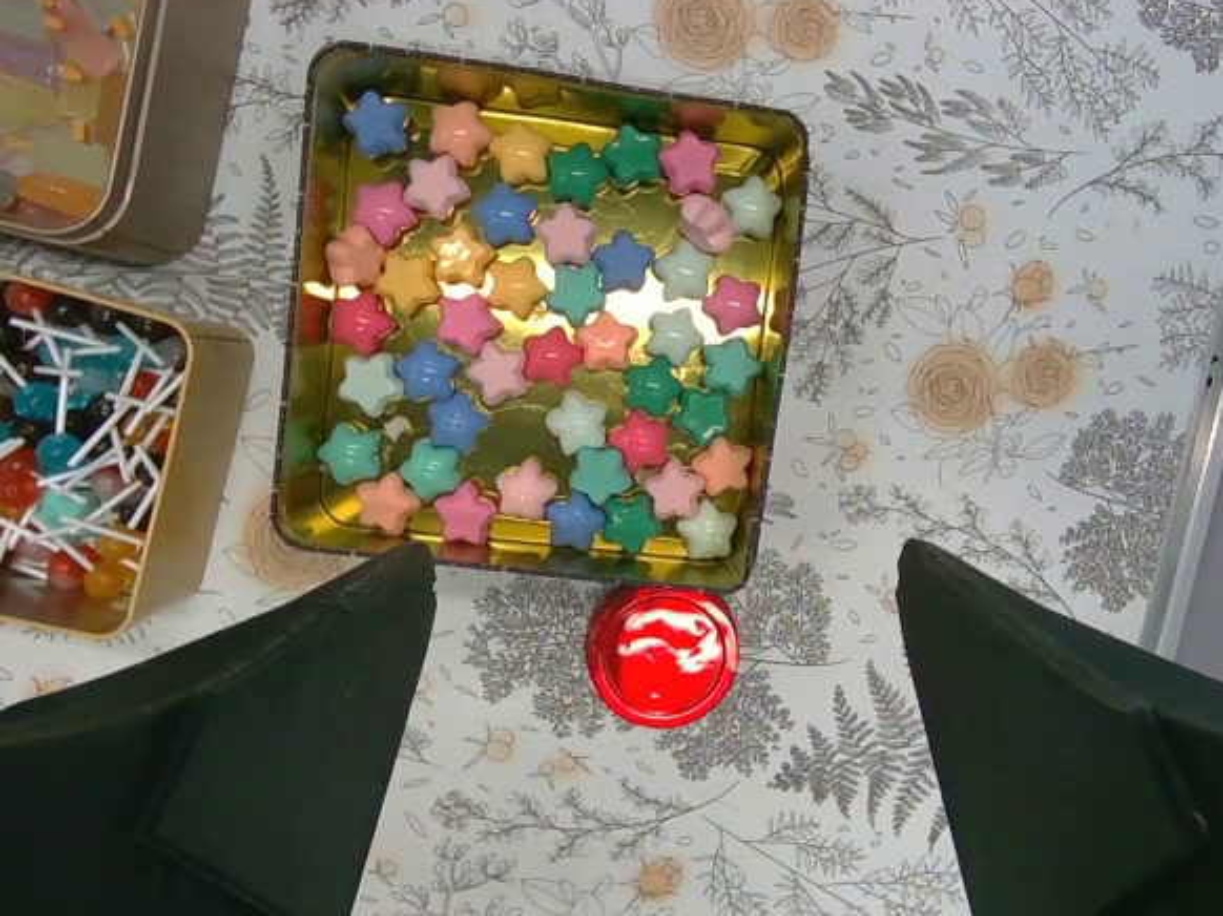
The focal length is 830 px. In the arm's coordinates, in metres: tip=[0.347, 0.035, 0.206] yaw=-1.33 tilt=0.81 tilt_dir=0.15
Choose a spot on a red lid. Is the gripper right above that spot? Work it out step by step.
Red lid: pixel (660, 643)
Where the gripper would land: (632, 473)
Offset right in the image ≈ 0.011 m
Offset up in the image ≈ -0.071 m
Image right, in the arm's axes = (cos(yaw), sin(yaw)) = (cos(-1.33), sin(-1.33)) = (0.238, -0.971)
Image up, in the arm's axes = (-sin(yaw), cos(yaw)) = (0.971, 0.238)
Move = offset right × image right + offset up × image up = 0.011 × (0.238, -0.971) + (-0.071) × (0.971, 0.238) = (-0.066, -0.028) m
New position = tip + move = (0.347, 0.035) + (-0.066, -0.028) = (0.281, 0.007) m
Length of the move = √((-0.066)² + (-0.028)²) = 0.072 m
Lined up (within 0.02 m)? 0.072 ≥ 0.02, so no
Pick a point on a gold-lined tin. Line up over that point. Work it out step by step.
Gold-lined tin: pixel (763, 141)
Where the gripper would land: (632, 473)
Offset right in the image ≈ 0.049 m
Offset up in the image ≈ 0.124 m
Image right, in the arm's axes = (cos(yaw), sin(yaw)) = (cos(-1.33), sin(-1.33)) = (0.238, -0.971)
Image up, in the arm's axes = (-sin(yaw), cos(yaw)) = (0.971, 0.238)
Move = offset right × image right + offset up × image up = 0.049 × (0.238, -0.971) + 0.124 × (0.971, 0.238) = (0.132, -0.018) m
New position = tip + move = (0.347, 0.035) + (0.132, -0.018) = (0.479, 0.017) m
Length of the move = √(0.132² + (-0.018)²) = 0.133 m
Already lined up (within 0.02 m)? 0.133 ≥ 0.02, so no
